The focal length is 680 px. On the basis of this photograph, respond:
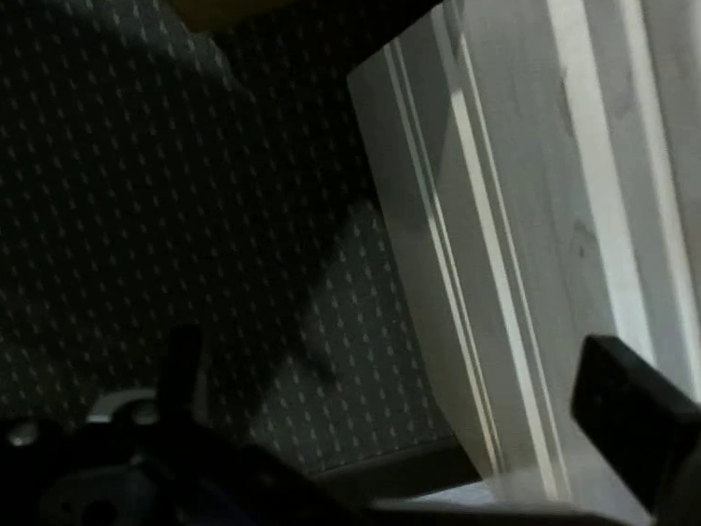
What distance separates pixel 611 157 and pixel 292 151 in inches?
26.18

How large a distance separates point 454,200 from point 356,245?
0.459 m

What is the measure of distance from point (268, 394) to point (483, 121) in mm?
657

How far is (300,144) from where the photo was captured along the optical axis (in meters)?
0.854

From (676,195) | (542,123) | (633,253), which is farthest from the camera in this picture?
(542,123)

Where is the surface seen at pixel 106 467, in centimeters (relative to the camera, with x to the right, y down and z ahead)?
(-3.9, 3.3, 10.6)

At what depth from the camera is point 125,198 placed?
2.771 feet

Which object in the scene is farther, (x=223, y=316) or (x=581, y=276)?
(x=223, y=316)

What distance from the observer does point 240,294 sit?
2.903ft

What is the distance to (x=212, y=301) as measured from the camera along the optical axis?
0.883 m

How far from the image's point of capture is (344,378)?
922 millimetres

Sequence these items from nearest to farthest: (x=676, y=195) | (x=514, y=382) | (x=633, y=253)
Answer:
(x=676, y=195) → (x=633, y=253) → (x=514, y=382)

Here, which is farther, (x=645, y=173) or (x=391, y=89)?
(x=391, y=89)

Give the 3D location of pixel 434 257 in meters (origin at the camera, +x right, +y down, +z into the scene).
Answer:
(0.066, -0.004, 0.555)

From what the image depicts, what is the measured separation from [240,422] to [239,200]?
1.002 ft

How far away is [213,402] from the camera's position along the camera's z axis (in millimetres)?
910

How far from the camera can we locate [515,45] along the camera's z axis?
0.859ft

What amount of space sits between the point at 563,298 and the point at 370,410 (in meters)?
0.671

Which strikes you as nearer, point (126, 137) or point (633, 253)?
point (633, 253)

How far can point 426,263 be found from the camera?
603 mm

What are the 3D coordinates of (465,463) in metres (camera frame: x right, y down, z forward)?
(0.145, 0.258, 0.894)

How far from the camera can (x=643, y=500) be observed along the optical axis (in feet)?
0.461

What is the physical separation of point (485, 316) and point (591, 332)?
17.1cm
